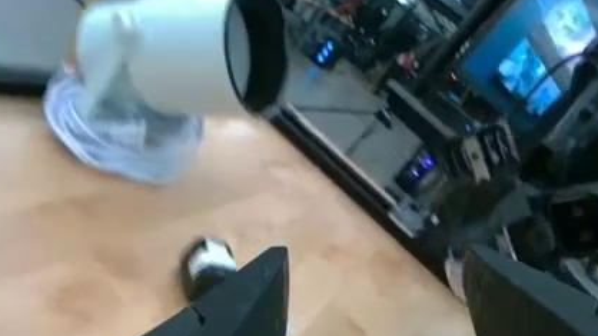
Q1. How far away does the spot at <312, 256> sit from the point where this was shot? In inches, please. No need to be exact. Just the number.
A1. 20

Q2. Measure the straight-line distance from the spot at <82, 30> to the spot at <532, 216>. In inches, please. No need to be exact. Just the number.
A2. 15

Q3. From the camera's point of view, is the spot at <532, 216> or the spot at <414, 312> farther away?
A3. spot at <414, 312>

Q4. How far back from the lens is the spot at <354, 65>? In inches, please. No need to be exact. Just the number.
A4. 219

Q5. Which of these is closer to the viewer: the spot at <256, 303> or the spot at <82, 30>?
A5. spot at <256, 303>

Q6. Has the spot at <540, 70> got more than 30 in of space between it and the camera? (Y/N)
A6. Y

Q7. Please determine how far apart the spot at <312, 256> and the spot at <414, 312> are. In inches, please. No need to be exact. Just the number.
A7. 6

